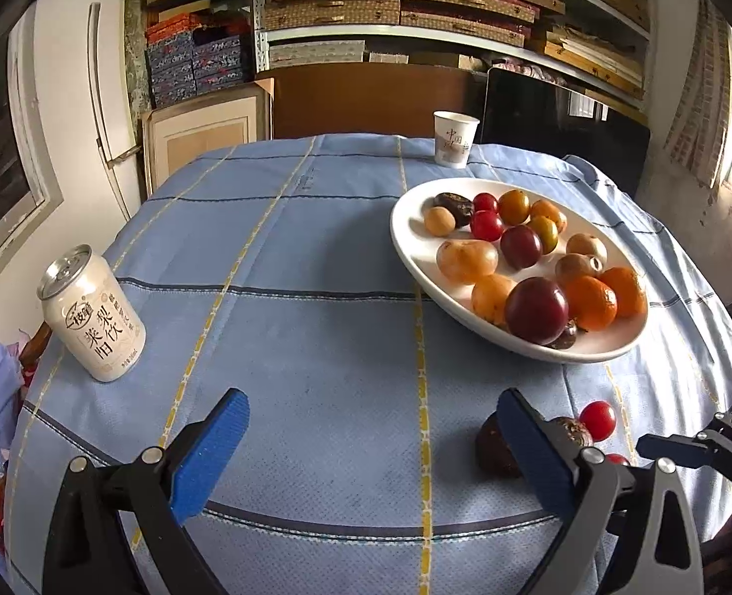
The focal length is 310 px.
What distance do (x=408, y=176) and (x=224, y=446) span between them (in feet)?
1.335

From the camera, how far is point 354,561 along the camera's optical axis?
10.7cm

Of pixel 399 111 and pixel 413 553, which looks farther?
pixel 399 111

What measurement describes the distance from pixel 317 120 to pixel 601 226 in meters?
1.114

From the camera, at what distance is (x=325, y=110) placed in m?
1.066

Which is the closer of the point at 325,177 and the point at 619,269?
the point at 619,269

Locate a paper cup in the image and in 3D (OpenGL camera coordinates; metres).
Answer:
[455, 138], at (0.134, 0.244, -0.406)

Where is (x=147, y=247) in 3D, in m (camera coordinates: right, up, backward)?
(-0.246, 0.058, -0.276)

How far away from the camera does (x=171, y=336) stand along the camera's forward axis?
20.3cm

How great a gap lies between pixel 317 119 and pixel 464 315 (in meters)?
1.204

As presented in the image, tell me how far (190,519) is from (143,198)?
1.588 metres

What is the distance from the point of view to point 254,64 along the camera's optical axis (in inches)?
37.69

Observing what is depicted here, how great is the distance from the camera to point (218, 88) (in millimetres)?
1025

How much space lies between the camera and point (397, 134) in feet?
3.718

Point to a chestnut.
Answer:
(493,449)

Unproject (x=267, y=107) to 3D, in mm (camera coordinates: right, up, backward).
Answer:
(-400, 765, -1006)

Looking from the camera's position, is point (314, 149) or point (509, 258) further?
point (314, 149)

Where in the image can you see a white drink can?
(92,315)

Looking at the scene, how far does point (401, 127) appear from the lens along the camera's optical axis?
111.4 cm

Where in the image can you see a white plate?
(412,258)

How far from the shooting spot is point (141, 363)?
0.182 meters
